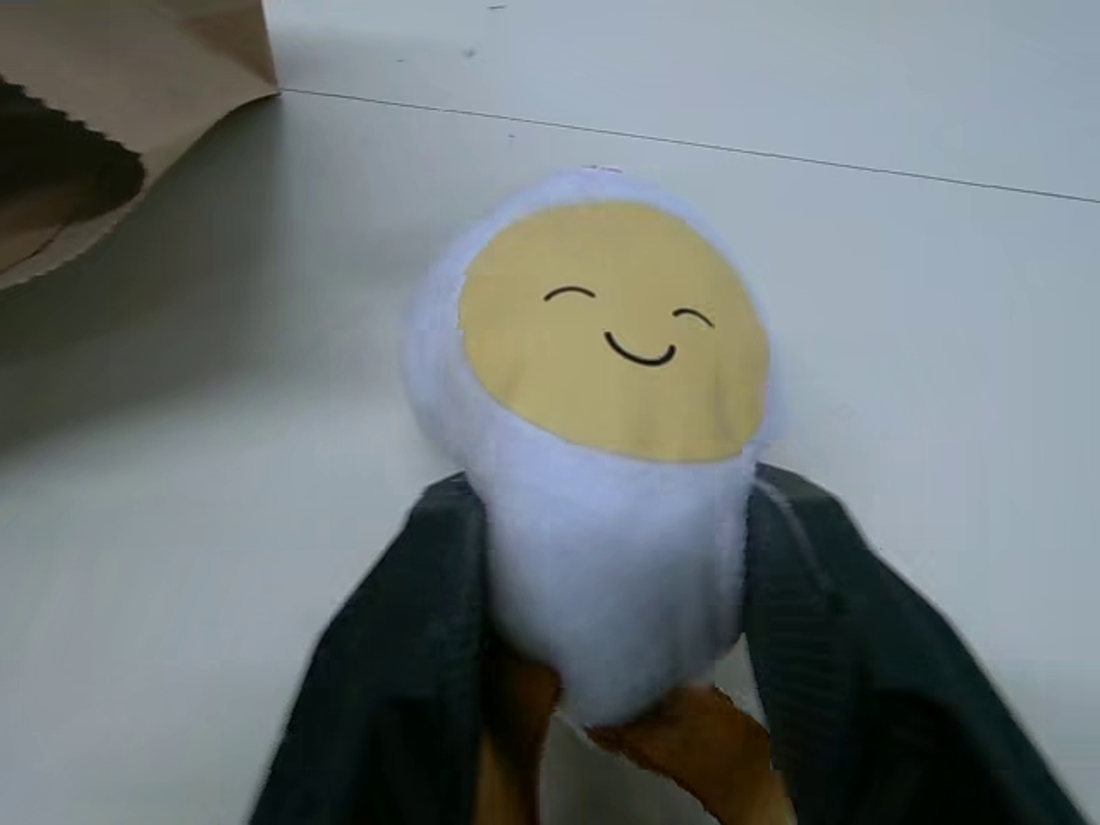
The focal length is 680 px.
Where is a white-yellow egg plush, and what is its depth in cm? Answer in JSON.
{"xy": [586, 360], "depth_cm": 8.4}
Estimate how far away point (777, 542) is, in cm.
7.3
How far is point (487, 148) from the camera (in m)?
0.192
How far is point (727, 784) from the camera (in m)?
0.077
